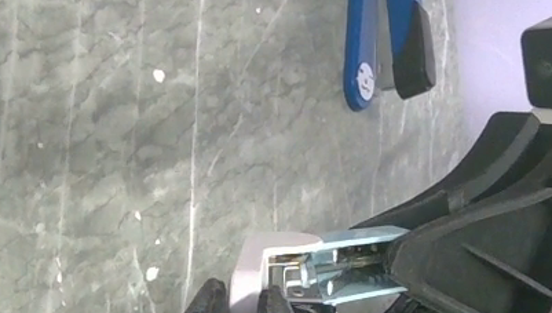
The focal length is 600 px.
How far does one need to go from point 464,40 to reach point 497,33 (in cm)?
4.0

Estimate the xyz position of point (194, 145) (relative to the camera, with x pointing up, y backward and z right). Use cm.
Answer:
(0.5, -31.2, -4.2)

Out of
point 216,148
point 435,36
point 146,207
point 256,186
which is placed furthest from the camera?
point 435,36

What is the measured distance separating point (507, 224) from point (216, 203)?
15.8 centimetres

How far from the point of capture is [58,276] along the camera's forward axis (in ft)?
0.779

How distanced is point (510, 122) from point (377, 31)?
0.219 m

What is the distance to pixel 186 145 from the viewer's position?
1.006ft

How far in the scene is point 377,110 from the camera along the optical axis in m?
0.501

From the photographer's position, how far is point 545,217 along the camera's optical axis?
0.735 feet

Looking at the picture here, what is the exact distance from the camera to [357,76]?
0.454m

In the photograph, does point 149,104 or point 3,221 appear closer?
point 3,221

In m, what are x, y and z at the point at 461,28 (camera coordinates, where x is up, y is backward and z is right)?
(0.147, -0.711, 0.216)

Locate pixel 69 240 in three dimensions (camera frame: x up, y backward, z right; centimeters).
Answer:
(-3.5, -24.3, -8.6)

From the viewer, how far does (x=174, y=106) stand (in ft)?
0.986

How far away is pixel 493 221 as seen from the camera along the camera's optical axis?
0.214m

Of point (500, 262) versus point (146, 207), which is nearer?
point (500, 262)

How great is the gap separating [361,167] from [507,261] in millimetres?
261

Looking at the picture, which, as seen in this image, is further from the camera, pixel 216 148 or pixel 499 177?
pixel 216 148

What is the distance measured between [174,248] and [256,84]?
117mm

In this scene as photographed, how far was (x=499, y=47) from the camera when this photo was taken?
28.39 inches

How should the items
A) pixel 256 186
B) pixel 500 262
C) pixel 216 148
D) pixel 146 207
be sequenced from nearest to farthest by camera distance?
1. pixel 500 262
2. pixel 146 207
3. pixel 216 148
4. pixel 256 186

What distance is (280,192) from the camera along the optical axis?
0.375 meters
